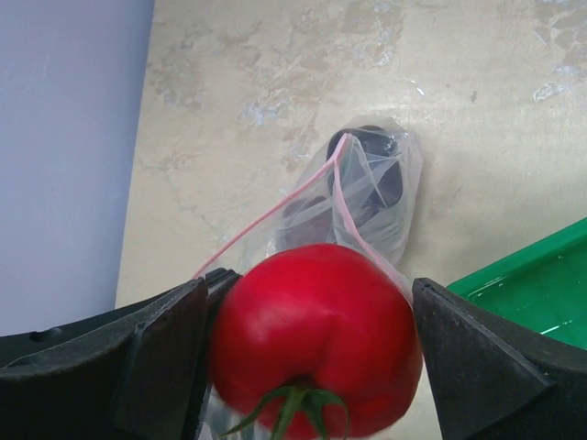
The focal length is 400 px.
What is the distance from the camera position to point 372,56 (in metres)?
0.433

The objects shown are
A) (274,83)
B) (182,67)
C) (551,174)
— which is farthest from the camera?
(182,67)

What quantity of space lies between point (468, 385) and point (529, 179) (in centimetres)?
31.4

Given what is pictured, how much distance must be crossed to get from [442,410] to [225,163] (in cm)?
45.0

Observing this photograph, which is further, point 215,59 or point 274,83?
point 215,59

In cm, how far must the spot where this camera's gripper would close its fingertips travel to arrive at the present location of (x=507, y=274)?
22.8

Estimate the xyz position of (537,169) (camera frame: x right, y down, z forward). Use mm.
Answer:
(220, -46, 346)

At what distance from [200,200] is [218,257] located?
0.278 ft

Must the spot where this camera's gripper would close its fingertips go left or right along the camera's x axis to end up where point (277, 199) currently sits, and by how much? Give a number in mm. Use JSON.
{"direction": "left", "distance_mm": 25}

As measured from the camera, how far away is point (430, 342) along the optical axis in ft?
0.414

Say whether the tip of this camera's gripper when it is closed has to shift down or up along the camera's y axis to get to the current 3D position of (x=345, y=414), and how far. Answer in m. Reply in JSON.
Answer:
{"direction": "down", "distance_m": 0.037}

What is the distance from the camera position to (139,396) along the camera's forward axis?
0.308 feet

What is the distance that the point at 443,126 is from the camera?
39.0cm

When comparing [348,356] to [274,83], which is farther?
[274,83]

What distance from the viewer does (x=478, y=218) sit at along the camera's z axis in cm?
36.7

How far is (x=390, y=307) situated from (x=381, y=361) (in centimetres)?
1.9

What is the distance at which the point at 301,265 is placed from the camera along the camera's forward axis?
0.464ft

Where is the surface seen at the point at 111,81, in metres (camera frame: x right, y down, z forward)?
(-0.269, -0.206, 0.604)

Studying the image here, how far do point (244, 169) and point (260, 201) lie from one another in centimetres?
4.9

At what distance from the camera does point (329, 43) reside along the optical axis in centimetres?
46.2

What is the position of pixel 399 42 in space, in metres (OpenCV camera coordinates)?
(0.113, -0.189, 0.420)

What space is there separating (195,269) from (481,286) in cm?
36.1

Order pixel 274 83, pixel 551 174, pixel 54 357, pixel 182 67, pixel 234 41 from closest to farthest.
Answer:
1. pixel 54 357
2. pixel 551 174
3. pixel 274 83
4. pixel 234 41
5. pixel 182 67

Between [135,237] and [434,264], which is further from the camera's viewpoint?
[135,237]

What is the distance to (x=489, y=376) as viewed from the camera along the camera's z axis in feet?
0.277

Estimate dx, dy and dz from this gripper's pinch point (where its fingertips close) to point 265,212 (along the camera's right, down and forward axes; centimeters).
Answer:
(-4.0, -3.7, 33.8)

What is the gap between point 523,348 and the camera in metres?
0.080
